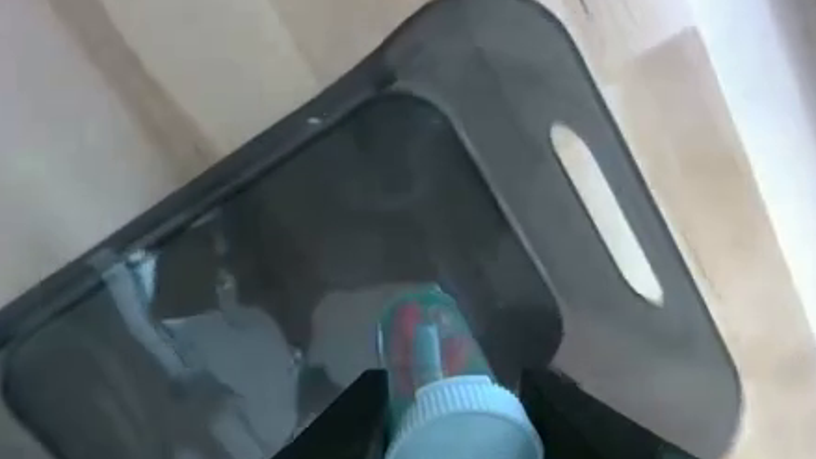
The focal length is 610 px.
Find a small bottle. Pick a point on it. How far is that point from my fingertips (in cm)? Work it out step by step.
Where the fingertips would meet: pixel (466, 401), depth: about 10.9 cm
Small bottle: pixel (456, 456), depth: about 8.6 cm
Forward = object depth - fingertip depth = 8.6 - 10.9 = -2.3 cm
Right of the fingertips: about -0.4 cm
Down from the fingertips: about 0.4 cm
Distance = sqrt(forward^2 + right^2 + down^2) = sqrt((-2.3)^2 + (-0.4)^2 + 0.4^2) = 2.4 cm
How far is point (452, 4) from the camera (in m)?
0.201
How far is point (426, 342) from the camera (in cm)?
11.8
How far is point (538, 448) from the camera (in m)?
0.090
